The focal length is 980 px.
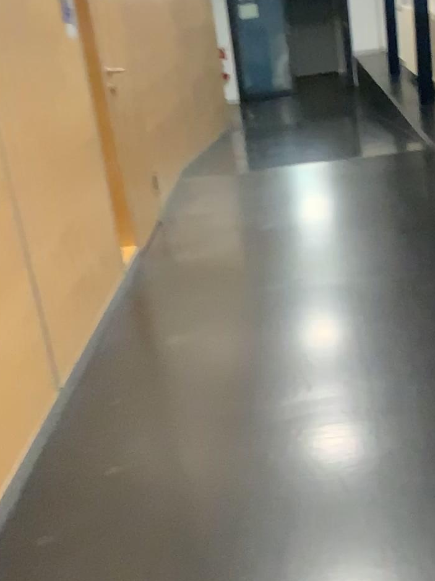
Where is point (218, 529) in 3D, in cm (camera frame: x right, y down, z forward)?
(0, 68, 275)

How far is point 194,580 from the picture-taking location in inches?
98.7

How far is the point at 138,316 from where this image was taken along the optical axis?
4.76 meters

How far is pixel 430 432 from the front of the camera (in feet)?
10.3

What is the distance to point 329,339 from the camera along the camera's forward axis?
4090mm

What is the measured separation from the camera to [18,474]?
3.24 metres

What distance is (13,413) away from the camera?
333cm

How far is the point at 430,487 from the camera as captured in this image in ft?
9.14

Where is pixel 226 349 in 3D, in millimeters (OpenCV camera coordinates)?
(41, 248, 4179)

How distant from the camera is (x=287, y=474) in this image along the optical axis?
3003 millimetres

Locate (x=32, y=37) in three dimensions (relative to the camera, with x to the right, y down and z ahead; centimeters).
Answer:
(-75, -102, 417)

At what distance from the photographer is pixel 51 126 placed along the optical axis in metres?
4.26
